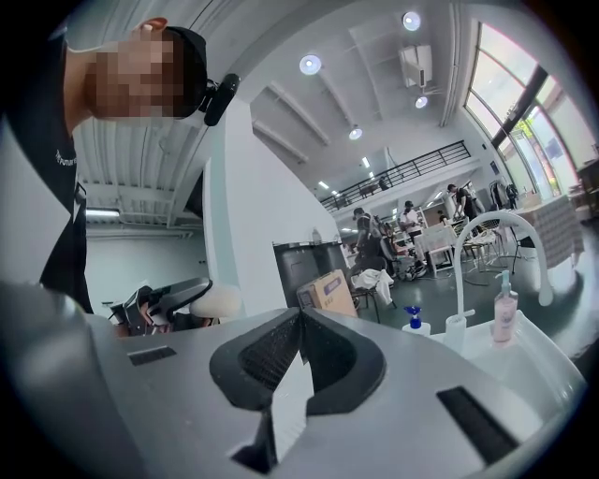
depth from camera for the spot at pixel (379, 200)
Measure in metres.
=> Its depth is about 4.99 metres.
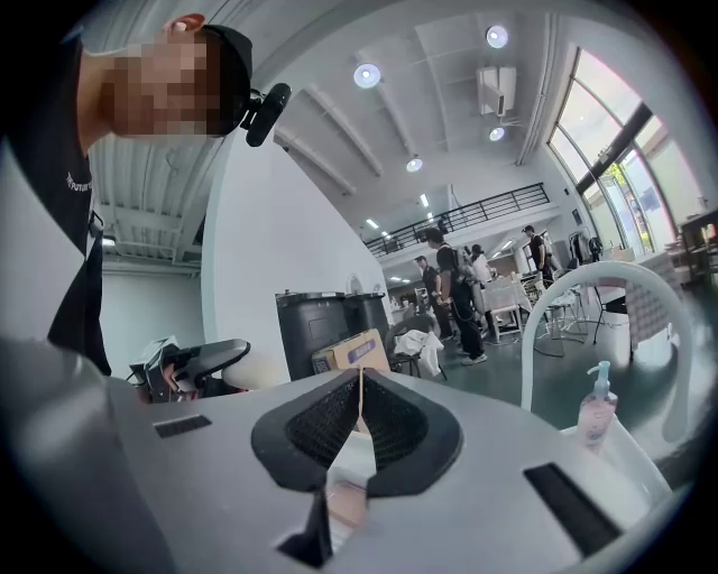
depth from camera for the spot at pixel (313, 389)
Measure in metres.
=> Its depth is about 0.08 metres.
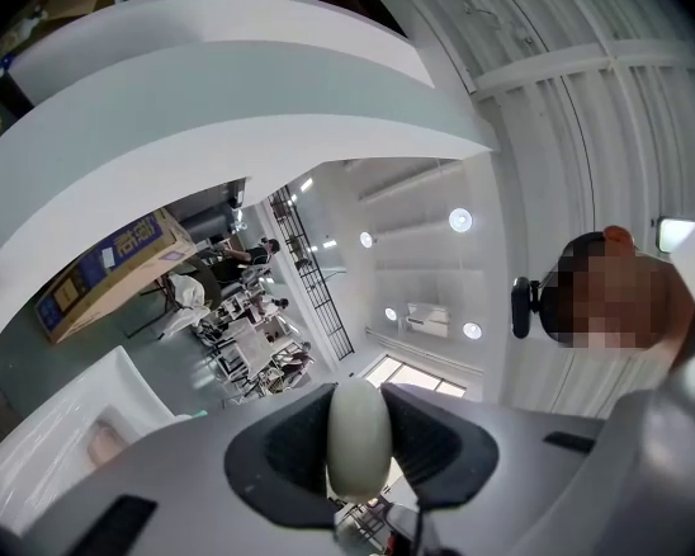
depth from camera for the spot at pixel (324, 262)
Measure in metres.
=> Its depth is about 6.73 metres.
